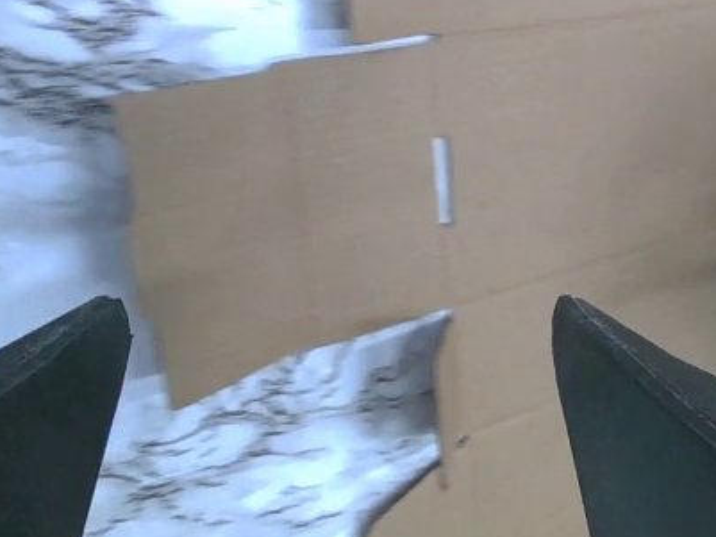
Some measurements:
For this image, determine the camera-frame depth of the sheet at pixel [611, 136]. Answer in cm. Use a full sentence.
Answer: The sheet at pixel [611, 136] is at a depth of 28.4 centimetres.
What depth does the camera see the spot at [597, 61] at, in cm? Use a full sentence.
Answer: The camera sees the spot at [597, 61] at a depth of 27.3 centimetres.
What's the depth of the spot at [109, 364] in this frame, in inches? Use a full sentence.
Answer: The distance between the lens and the spot at [109, 364] is 5.5 inches.
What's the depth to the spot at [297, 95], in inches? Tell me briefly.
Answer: The spot at [297, 95] sits 8.8 inches from the camera.
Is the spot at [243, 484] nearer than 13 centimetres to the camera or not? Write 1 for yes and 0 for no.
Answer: 0
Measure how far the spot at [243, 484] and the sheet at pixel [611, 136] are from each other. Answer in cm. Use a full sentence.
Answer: The sheet at pixel [611, 136] lies at a distance from the spot at [243, 484] of about 17.9 centimetres.
